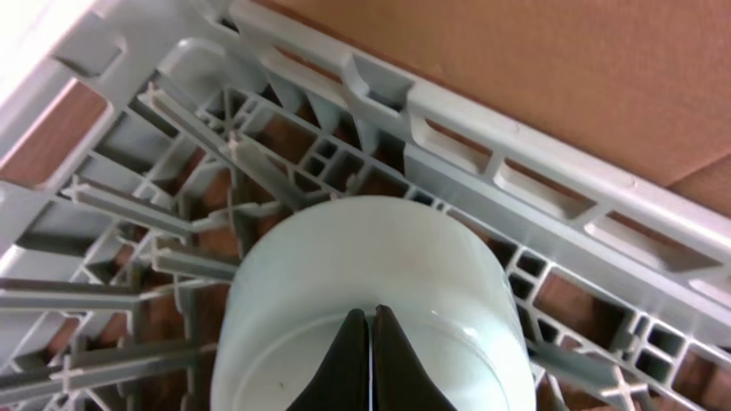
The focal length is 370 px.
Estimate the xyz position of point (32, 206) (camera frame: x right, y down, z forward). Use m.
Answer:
(-0.176, 0.001, 0.196)

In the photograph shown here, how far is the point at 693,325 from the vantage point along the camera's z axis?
0.16 m

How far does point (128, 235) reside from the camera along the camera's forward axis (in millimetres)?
235

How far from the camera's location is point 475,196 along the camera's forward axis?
175mm

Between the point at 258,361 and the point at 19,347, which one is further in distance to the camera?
the point at 19,347

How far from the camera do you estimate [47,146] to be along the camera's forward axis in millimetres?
192

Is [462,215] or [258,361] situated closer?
[258,361]

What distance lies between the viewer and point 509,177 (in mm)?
159

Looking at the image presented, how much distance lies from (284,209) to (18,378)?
0.16 metres

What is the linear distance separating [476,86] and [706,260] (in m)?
0.15

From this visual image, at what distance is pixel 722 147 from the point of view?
16.7cm

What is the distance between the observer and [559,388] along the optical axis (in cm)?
17.5

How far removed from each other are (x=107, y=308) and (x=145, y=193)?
2.98 inches

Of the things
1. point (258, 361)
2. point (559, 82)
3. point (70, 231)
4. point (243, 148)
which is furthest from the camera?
point (70, 231)

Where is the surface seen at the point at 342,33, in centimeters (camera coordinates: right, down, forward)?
(-1.5, -12.3, 26.7)

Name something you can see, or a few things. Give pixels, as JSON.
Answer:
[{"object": "small white cup", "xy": [366, 263]}]

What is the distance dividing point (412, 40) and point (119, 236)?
8.75 inches

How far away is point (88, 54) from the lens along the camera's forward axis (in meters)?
0.19
